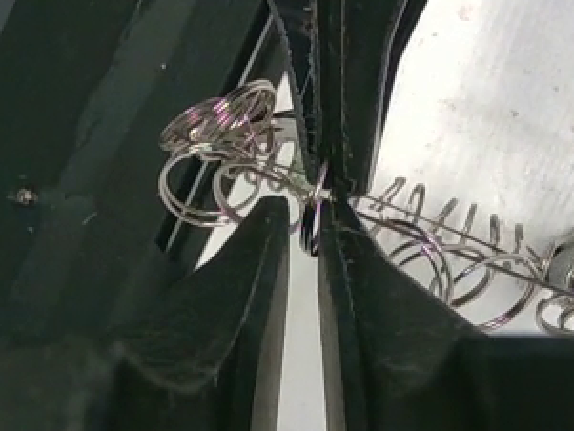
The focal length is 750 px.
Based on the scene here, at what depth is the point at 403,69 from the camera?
34.3cm

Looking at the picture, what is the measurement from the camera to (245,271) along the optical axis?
106 mm

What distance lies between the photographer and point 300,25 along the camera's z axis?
121 millimetres

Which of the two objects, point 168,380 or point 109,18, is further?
point 109,18

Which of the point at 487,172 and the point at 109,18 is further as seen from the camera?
the point at 109,18

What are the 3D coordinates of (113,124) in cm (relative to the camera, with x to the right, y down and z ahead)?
(-8.9, -4.7, 38.6)

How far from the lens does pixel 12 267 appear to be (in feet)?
1.32

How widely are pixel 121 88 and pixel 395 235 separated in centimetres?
15.9

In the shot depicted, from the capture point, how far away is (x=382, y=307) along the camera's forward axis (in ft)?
0.30

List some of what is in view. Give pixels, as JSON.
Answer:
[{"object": "wire rings", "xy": [473, 245]}]

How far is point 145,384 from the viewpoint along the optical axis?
4.3 centimetres

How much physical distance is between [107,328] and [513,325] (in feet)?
0.65

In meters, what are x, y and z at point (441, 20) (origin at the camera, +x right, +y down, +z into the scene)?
(0.071, -0.090, 0.337)

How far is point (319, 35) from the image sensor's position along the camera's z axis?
121mm

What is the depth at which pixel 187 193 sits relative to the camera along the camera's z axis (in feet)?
1.24

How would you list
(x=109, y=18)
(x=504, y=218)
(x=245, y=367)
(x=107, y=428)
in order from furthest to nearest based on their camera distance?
(x=109, y=18)
(x=504, y=218)
(x=245, y=367)
(x=107, y=428)

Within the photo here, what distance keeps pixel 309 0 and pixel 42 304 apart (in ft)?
1.04
